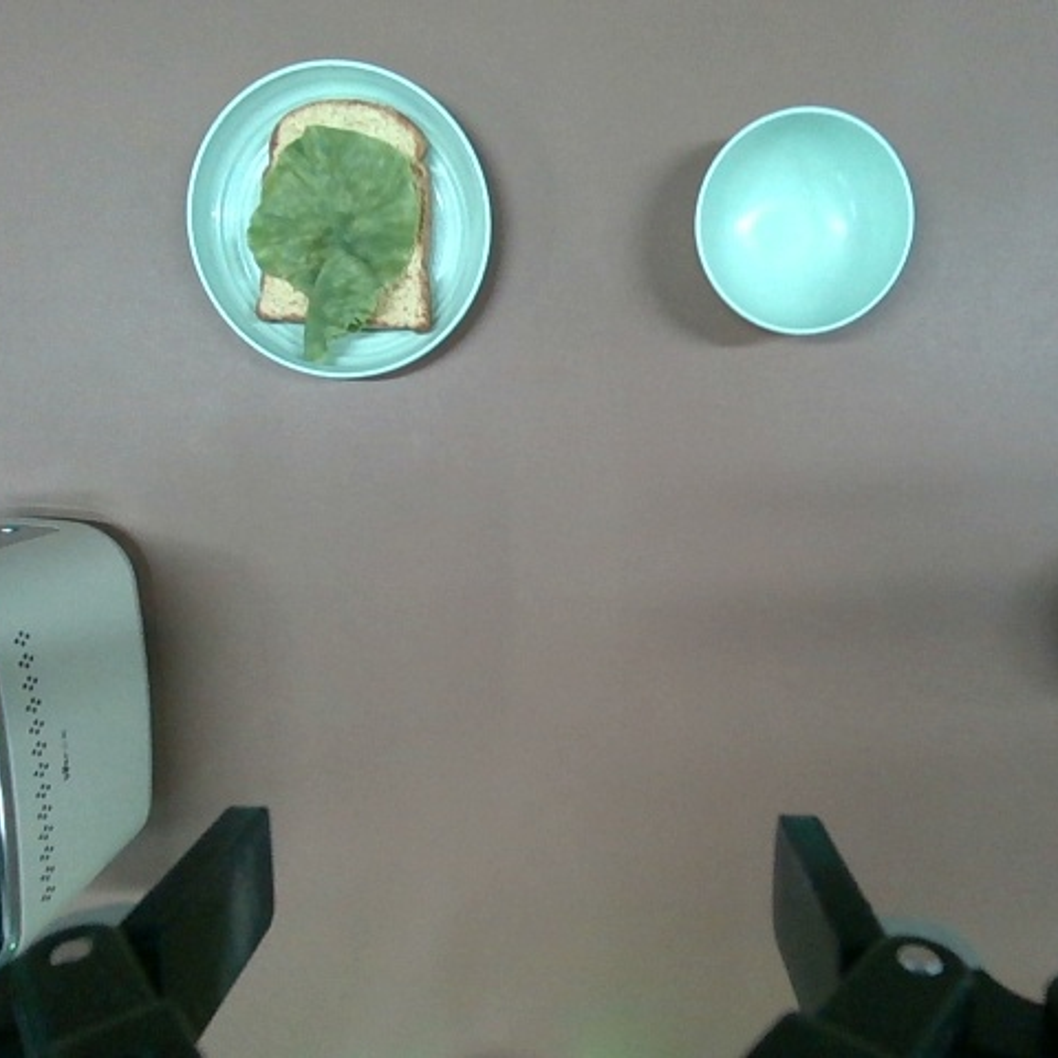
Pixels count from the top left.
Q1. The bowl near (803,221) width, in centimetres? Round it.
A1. About 14 centimetres

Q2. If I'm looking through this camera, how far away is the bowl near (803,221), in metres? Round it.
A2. About 0.57 metres

